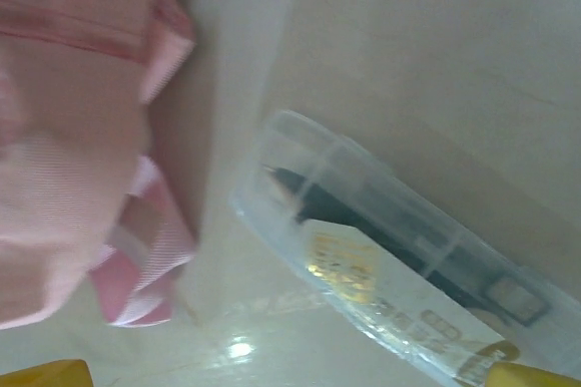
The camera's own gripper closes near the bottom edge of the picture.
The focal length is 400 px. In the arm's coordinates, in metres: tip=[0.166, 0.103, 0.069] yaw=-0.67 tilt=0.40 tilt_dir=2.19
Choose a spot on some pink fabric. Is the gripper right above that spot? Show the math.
Pink fabric: pixel (60, 74)
Where the gripper would land: (332, 305)
Offset right in the picture: about -0.065 m
Offset up in the picture: about 0.069 m
Picture right, in the arm's axes = (cos(yaw), sin(yaw)) = (cos(-0.67), sin(-0.67)) = (0.784, -0.621)
Picture up, in the arm's axes = (-sin(yaw), cos(yaw)) = (0.621, 0.784)
Move = offset right * picture right + offset up * picture up = -0.065 * (0.784, -0.621) + 0.069 * (0.621, 0.784) = (-0.008, 0.094) m
New position = tip + move = (0.166, 0.103) + (-0.008, 0.094) = (0.158, 0.197) m
Distance to move = sqrt((-0.008)^2 + 0.094^2) = 0.094 m
Lined up (within 0.02 m)? 0.094 >= 0.02, so no
